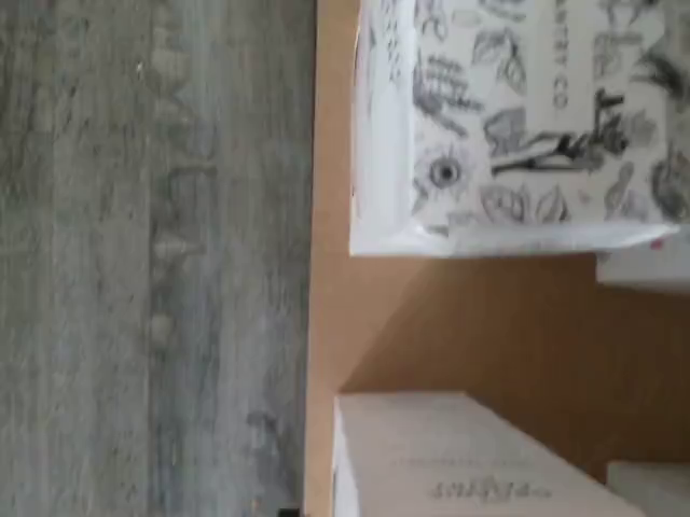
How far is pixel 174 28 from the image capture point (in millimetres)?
386

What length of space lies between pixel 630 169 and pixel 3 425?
365mm

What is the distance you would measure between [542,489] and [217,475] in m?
0.263

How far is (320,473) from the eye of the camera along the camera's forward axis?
321mm

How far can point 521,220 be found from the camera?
0.461ft

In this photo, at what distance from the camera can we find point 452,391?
0.325 meters

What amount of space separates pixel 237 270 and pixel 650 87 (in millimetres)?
283

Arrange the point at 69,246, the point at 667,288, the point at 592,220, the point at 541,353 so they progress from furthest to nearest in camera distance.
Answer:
the point at 69,246, the point at 541,353, the point at 667,288, the point at 592,220

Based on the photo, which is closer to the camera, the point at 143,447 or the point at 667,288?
the point at 667,288

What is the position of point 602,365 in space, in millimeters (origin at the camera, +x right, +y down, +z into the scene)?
(125, 48, 329)

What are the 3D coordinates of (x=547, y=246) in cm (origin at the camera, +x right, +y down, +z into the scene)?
(4.8, -0.6, 16.2)

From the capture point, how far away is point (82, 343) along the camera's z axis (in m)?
0.378

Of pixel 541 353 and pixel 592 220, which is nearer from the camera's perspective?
pixel 592 220

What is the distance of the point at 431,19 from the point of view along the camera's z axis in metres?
0.144

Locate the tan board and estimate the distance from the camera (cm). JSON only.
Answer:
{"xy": [473, 322], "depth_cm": 32.7}

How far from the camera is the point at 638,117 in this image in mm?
142

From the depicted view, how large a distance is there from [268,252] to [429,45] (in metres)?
0.259

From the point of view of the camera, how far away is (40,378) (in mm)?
375
